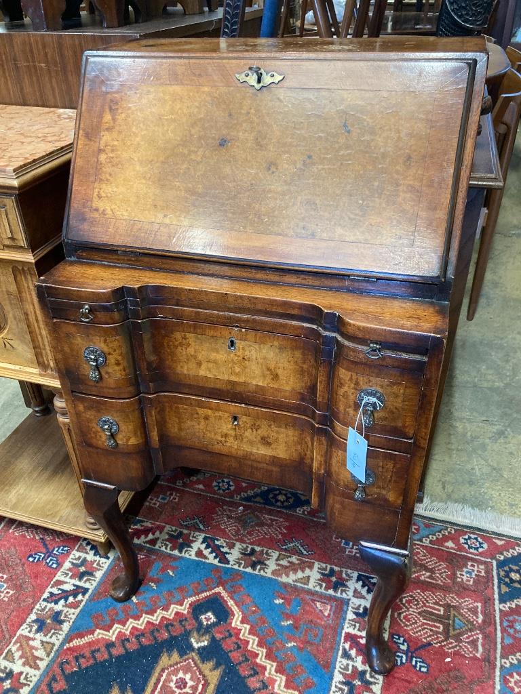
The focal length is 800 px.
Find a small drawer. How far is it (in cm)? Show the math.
Location: (231, 362)
Edge pixels: (144, 349), (317, 374)
Span in pixels = √((317 - 144)² + (374 - 349)²) = 175 px
True span ≈ 30.3 cm
Distance from the camera = focal length × true span / span in pixels = 800 × 30.3 / 175 = 138.5 cm
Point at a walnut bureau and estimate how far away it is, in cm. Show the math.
Location: (266, 276)
Edge pixels: (285, 42), (373, 669)
Span in pixels = √((373 - 285)² + (669 - 42)²) = 633 px
True span ≈ 108.7 cm
Distance from the camera = focal length × true span / span in pixels = 800 × 108.7 / 633 = 137.4 cm
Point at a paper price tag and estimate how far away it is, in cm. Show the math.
Location: (356, 454)
Edge pixels: (353, 429), (360, 481)
Span in pixels = √((360 - 353)² + (481 - 429)²) = 52 px
True span ≈ 8.6 cm
Distance from the camera = focal length × true span / span in pixels = 800 × 8.6 / 52 = 132.3 cm
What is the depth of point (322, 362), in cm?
131.4
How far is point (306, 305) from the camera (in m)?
1.289
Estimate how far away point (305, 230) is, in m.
1.360
